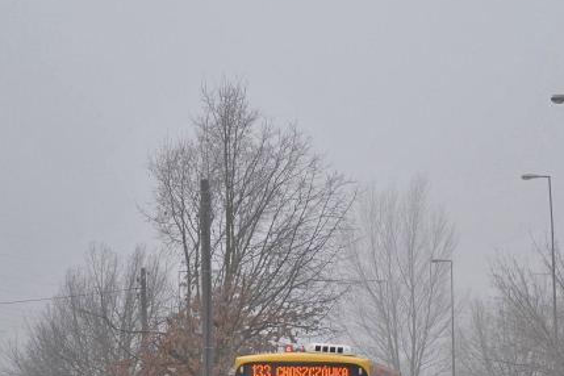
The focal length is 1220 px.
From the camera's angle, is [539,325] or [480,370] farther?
[480,370]

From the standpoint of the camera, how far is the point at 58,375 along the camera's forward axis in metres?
74.4

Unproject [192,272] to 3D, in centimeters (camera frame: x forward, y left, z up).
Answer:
(4300, 314, -299)

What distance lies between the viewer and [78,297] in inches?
3048

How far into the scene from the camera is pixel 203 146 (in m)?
44.4

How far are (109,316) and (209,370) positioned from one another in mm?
41773

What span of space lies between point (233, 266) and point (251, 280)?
46.4 inches

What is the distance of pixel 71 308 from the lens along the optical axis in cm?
7724

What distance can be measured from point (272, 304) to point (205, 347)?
10643 mm

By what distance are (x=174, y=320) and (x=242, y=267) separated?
3.80 meters

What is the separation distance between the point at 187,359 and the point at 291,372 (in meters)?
18.3

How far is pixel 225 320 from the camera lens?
40609 millimetres

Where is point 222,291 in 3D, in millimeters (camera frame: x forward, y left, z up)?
(41969, 2032, -3550)

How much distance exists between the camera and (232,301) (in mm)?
41395

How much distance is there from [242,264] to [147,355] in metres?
5.19

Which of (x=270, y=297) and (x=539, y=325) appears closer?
(x=270, y=297)

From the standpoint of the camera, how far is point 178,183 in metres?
44.2

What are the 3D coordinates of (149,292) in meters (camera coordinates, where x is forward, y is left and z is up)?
(70.02, 7.60, -5.99)

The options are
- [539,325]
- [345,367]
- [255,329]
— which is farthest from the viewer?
[539,325]

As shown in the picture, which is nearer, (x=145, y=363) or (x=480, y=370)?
(x=145, y=363)

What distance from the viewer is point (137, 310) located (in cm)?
7308

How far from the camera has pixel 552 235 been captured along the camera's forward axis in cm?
4463

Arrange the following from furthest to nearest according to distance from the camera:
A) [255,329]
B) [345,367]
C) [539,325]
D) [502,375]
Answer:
[502,375] → [539,325] → [255,329] → [345,367]
